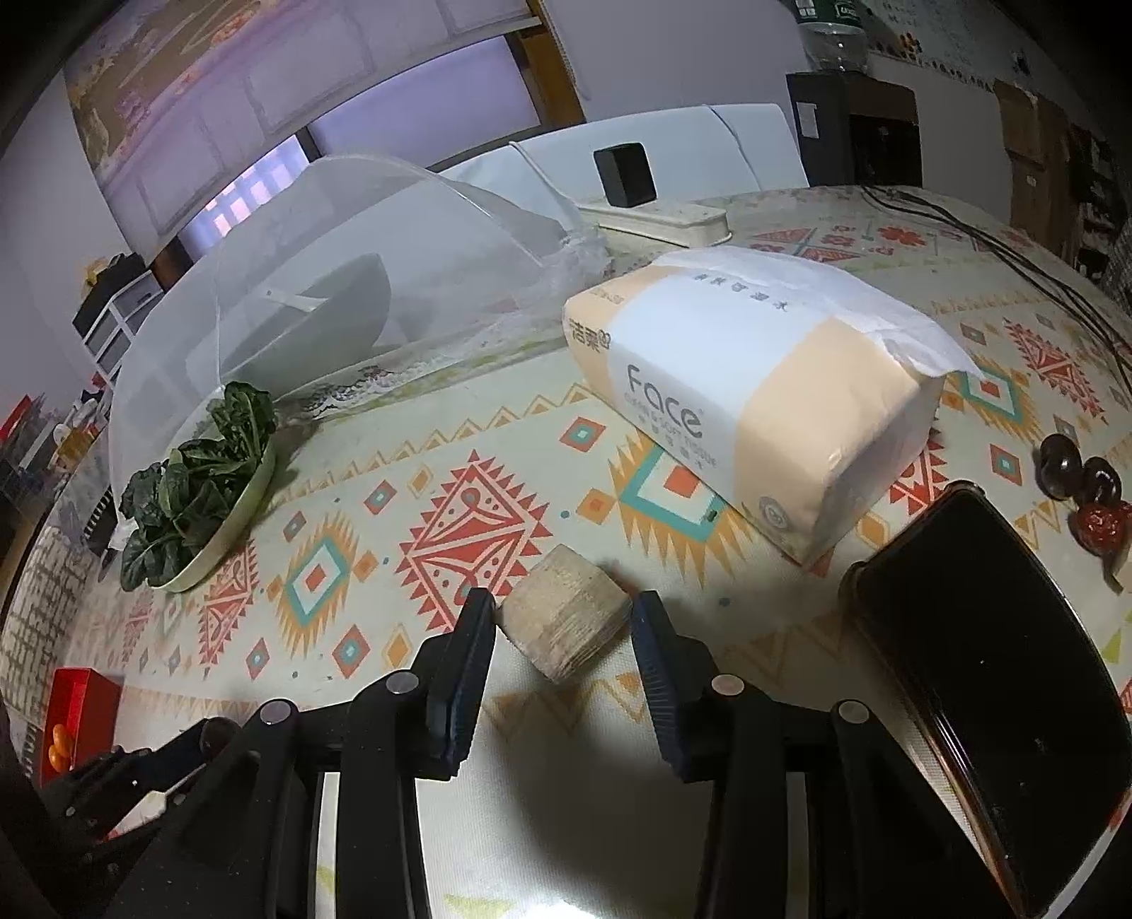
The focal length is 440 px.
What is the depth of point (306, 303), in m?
0.29
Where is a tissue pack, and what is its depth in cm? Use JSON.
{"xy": [787, 381], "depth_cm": 10.3}
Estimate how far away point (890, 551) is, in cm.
10.6
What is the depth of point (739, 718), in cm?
6.3
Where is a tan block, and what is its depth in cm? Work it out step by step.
Location: (567, 607)
Edges: (522, 652), (603, 572)
Apparent size = sqrt((603 - 522)^2 + (652 - 572)^2) = 114 px
Physical size: about 3.2 cm
Distance from the camera = focal length * physical size / apparent size = 440 * 3.2 / 114 = 12.4 cm
